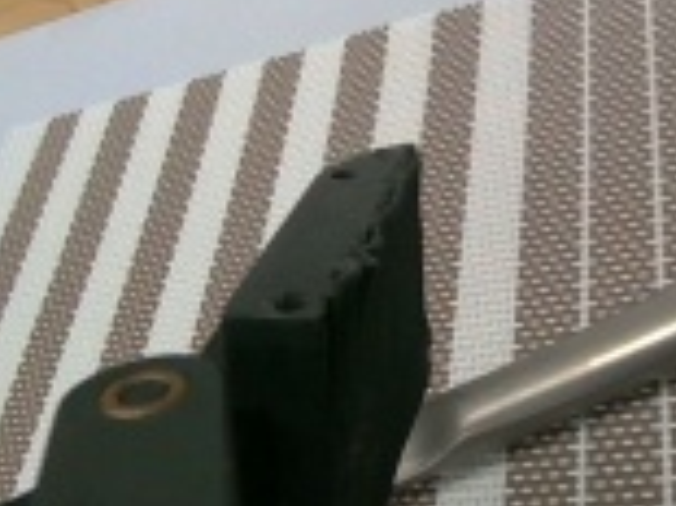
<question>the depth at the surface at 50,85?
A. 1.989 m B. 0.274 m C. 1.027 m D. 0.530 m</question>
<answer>B</answer>
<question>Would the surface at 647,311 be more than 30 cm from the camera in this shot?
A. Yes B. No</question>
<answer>B</answer>
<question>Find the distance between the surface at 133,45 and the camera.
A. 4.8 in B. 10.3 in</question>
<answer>B</answer>
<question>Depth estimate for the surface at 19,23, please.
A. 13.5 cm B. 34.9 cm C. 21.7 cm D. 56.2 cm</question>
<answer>B</answer>
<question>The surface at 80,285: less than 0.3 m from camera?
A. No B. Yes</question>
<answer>B</answer>
